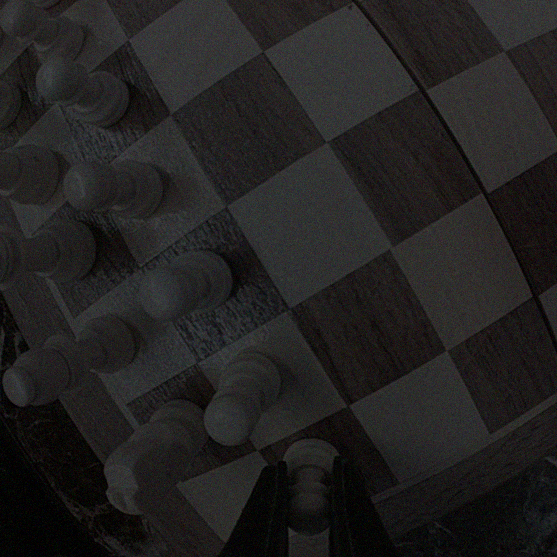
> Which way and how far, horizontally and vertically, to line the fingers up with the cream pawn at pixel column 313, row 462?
Relative to where the gripper currently aims, the cream pawn at pixel column 313, row 462 lies 0.1 cm right and 0.7 cm up.
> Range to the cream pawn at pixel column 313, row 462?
Measured from the camera, the cream pawn at pixel column 313, row 462 is 9.1 cm away.
